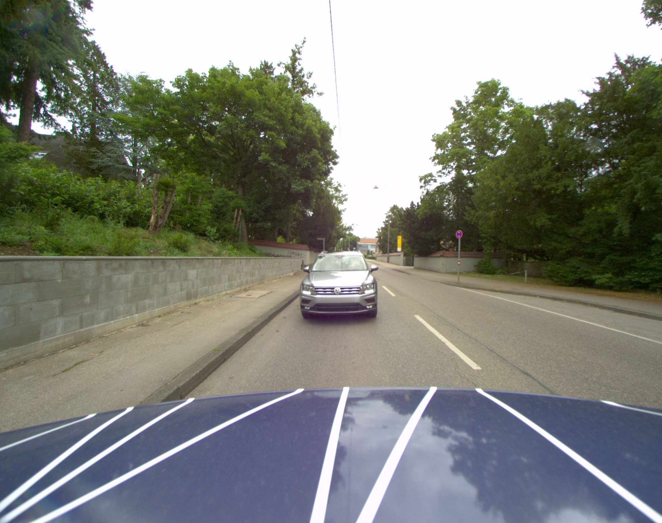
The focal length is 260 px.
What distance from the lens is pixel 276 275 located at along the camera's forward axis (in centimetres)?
1442

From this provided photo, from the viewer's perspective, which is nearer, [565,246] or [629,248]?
[629,248]

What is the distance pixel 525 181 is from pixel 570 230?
150 inches

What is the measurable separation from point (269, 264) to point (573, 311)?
12.2m

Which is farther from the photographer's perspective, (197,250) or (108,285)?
(197,250)

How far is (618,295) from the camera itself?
33.7 feet

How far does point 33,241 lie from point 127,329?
2.29 m

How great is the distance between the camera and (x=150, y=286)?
5.38 meters

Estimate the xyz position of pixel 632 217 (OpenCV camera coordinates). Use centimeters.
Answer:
(1195, -174, 945)

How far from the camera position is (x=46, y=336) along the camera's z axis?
363 centimetres

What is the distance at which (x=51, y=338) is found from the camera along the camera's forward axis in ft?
12.1

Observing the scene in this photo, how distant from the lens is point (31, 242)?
5282 millimetres

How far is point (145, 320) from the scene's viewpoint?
5.27 metres

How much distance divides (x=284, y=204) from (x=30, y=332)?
57.9 ft

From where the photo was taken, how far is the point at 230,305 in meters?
7.71

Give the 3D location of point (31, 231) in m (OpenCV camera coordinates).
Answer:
(-6.00, -0.61, 5.61)

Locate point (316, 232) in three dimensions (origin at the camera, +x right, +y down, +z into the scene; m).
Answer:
(-1.32, -2.80, 25.51)

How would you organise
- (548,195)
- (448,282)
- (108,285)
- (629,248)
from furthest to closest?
(448,282) → (548,195) → (629,248) → (108,285)

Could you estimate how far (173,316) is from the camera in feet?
20.0

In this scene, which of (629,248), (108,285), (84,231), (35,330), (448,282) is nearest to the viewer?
(35,330)

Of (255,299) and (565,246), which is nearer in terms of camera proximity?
(255,299)

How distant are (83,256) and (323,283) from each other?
15.0 feet

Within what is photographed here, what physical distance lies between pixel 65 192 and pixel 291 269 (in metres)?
11.8
